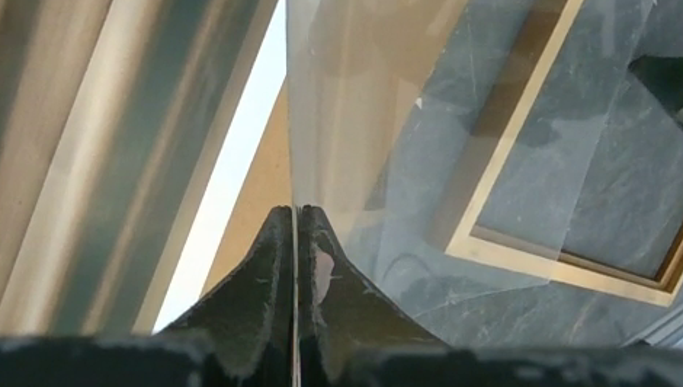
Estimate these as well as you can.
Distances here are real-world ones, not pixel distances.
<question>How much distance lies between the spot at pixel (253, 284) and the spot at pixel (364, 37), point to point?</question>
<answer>8.4 in</answer>
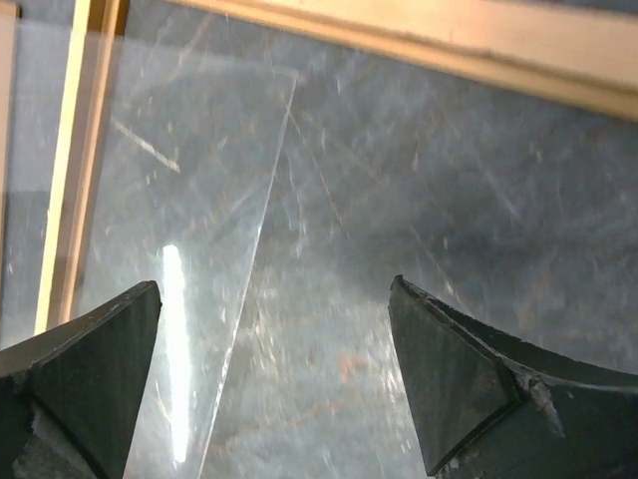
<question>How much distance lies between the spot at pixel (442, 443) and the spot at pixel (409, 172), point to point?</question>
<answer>3.7 in</answer>
